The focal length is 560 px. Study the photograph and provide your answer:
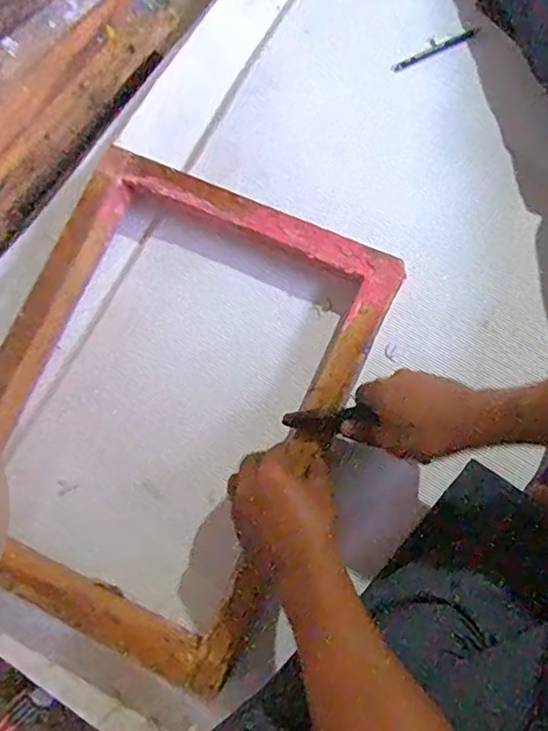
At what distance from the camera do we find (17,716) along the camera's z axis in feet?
2.135

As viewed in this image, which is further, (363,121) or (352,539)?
(363,121)

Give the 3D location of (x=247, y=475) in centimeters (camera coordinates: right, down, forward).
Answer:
(-2.0, 10.3, 52.9)

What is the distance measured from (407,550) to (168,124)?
561 mm

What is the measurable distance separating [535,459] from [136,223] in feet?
1.596

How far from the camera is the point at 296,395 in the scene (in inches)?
24.17

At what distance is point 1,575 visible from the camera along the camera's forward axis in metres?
0.580

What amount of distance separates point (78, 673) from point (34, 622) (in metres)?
0.068

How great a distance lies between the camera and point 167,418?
0.643 metres

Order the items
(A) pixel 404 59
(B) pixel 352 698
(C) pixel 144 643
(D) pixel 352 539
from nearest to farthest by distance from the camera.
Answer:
1. (B) pixel 352 698
2. (D) pixel 352 539
3. (C) pixel 144 643
4. (A) pixel 404 59

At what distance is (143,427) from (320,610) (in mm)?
291

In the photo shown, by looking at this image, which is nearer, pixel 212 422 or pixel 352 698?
pixel 352 698

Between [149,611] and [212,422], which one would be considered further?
[212,422]

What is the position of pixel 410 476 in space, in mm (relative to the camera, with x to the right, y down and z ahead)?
(118, 95, 461)

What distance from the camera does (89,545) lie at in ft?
1.966

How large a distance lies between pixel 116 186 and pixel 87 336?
16.8 cm

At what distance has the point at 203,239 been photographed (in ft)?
2.081

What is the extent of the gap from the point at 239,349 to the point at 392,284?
0.621 feet

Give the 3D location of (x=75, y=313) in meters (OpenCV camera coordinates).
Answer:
(-0.211, -0.057, 0.655)

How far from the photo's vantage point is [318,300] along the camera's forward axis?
0.604m

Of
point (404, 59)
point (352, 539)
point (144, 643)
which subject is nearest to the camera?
point (352, 539)

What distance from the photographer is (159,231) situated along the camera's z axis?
654 mm

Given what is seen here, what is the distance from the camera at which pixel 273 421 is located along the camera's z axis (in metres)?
0.616
